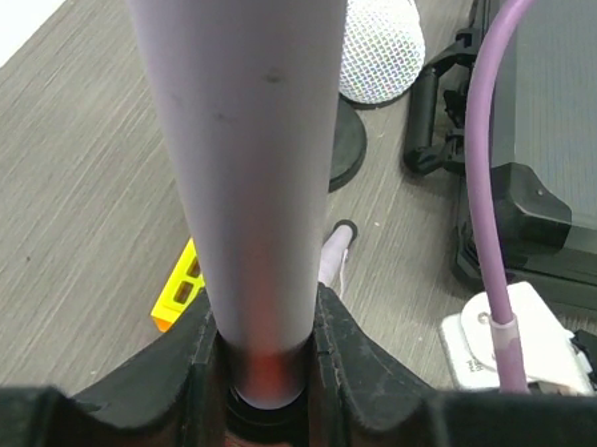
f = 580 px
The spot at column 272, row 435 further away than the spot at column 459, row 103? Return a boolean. false
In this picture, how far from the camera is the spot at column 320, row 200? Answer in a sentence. I'd say 80 millimetres.
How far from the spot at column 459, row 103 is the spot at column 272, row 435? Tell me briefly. About 412 millimetres apart.
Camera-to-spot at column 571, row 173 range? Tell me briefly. Roughly 380 millimetres from the viewpoint.
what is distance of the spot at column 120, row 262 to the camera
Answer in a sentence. It's about 461 millimetres away.
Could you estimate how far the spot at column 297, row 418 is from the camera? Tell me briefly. Around 133 millimetres.
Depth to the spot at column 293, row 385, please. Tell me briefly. Maybe 125 millimetres.
